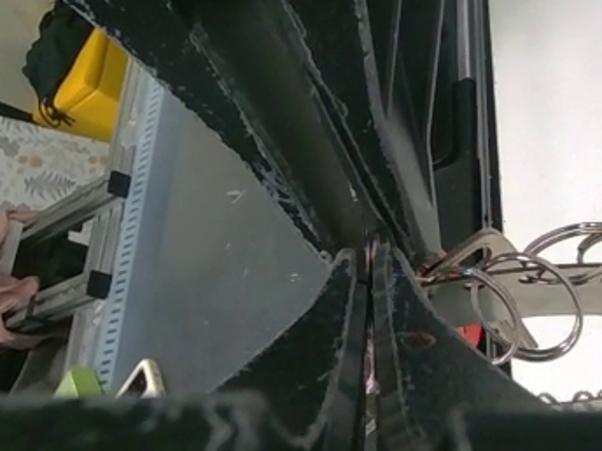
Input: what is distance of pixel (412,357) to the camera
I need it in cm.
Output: 9 cm.
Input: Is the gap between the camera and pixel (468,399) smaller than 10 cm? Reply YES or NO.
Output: YES.
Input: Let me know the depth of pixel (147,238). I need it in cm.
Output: 84 cm.
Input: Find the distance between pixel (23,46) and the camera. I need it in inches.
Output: 108 in.
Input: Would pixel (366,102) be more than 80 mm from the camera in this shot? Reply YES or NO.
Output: YES.
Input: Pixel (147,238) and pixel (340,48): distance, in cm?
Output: 73 cm.
